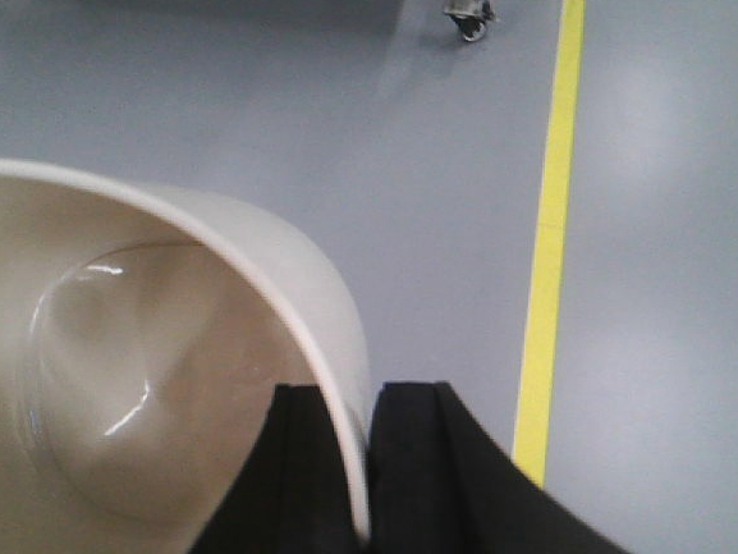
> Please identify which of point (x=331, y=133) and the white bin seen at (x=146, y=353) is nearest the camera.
white bin seen at (x=146, y=353)
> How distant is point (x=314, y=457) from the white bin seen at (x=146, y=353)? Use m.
0.125
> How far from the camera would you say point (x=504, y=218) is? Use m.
1.384
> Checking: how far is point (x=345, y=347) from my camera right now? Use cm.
14.6
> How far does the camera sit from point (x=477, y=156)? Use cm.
147.4
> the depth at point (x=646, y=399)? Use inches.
47.3
